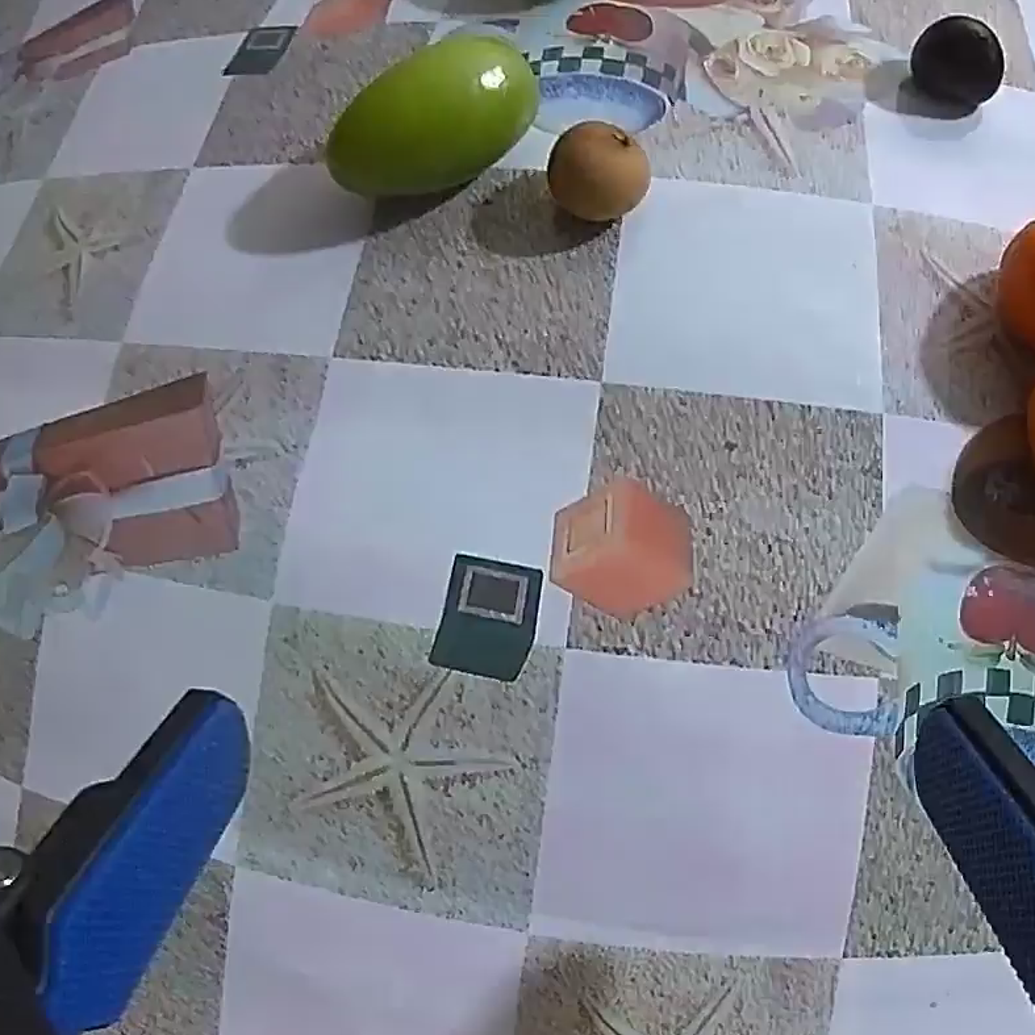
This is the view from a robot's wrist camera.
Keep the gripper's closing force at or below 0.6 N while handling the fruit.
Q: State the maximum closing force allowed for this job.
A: 0.6 N
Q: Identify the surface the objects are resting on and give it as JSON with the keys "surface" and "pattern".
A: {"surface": "tablecloth", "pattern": "checkered with printed pictures"}
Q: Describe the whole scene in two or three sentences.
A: Several round or oval fruit-like objects, including a green one, a light brown one and a very dark one, sit on a patterned tablecloth, with orange ones partly cut off at the right edge. The cloth has pale and sandy squares printed with starfish, gift boxes and cups. Two blue-padded gripper fingers reach in from the lower left and lower right.
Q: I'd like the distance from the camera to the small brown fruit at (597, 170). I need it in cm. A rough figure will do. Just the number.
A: 18
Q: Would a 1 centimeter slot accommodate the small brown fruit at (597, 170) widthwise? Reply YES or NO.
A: NO
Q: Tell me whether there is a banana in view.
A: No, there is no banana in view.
